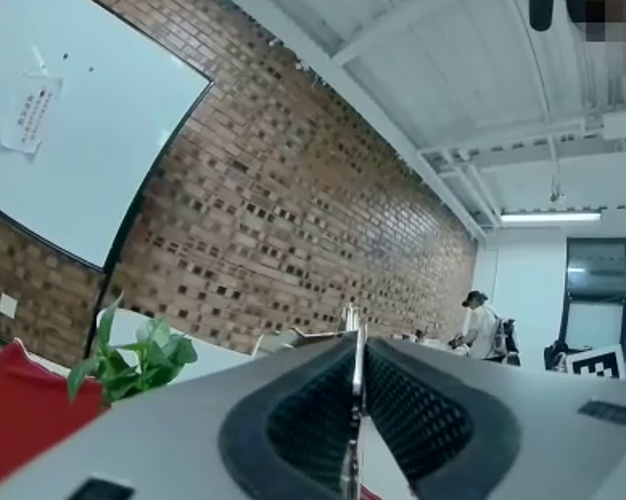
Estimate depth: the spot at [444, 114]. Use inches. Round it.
Approximately 80 inches.
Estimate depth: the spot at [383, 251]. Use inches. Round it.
Approximately 88 inches.
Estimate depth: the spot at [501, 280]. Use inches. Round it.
Approximately 133 inches.
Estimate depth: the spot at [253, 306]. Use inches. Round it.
Approximately 62 inches.
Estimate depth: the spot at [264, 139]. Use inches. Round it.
Approximately 58 inches.
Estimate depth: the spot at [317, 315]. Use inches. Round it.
Approximately 73 inches.
